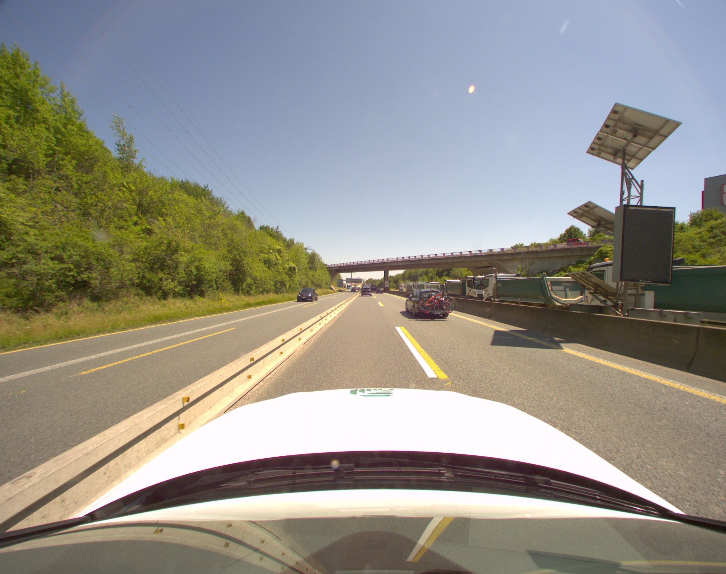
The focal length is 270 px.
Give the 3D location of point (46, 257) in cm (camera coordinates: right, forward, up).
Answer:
(-1517, 1282, 131)

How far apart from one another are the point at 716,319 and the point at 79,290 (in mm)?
23869

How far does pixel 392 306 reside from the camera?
21673mm

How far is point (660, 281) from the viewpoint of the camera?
7.28 m

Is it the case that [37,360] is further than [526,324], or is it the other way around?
[526,324]

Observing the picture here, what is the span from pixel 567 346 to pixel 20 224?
20.0 meters

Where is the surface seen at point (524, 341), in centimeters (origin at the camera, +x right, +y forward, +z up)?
(428, 743, -152)

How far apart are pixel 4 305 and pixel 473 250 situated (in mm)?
62612

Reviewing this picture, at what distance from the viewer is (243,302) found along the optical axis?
24506mm

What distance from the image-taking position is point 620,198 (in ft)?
26.6

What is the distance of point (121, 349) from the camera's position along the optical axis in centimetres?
691

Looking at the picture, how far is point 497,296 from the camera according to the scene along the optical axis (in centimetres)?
2057

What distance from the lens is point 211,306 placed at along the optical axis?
1984cm

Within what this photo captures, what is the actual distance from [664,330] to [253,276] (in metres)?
32.4

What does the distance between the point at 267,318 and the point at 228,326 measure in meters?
2.73

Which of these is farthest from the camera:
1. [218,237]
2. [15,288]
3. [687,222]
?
[687,222]

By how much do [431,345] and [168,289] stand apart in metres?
17.8

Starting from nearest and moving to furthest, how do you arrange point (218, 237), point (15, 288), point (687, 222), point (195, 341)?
point (195, 341), point (15, 288), point (218, 237), point (687, 222)

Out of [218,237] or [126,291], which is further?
[218,237]

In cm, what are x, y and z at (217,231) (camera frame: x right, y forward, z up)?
(-1813, 3269, 640)

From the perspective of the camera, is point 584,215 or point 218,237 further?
point 218,237

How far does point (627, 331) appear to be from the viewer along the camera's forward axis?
6257 mm

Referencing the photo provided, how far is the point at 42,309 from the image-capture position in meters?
10.8
